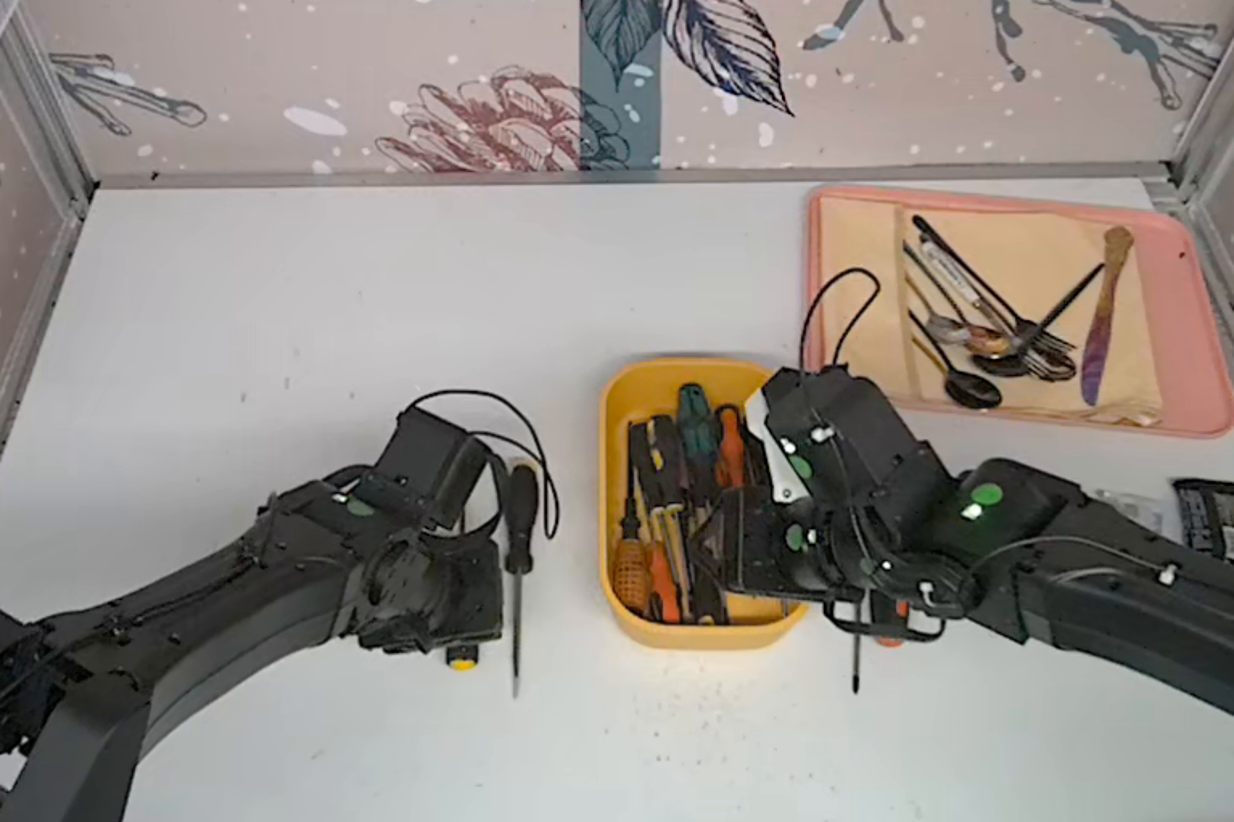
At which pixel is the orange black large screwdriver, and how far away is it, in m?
(898, 645), 0.893 m
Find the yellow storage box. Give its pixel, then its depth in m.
(678, 435), 0.996 m
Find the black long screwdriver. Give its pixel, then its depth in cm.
(522, 515), 94.9 cm
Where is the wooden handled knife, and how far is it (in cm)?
(1118, 240), 116.5 cm
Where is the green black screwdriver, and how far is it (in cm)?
(699, 460), 98.0 cm
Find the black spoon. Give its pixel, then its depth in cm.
(966, 390), 103.7 cm
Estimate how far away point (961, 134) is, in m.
1.24
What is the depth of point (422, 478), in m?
0.72
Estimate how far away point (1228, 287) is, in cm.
120.1
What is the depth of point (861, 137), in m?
1.25
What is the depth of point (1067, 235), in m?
1.17
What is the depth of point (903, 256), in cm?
115.2
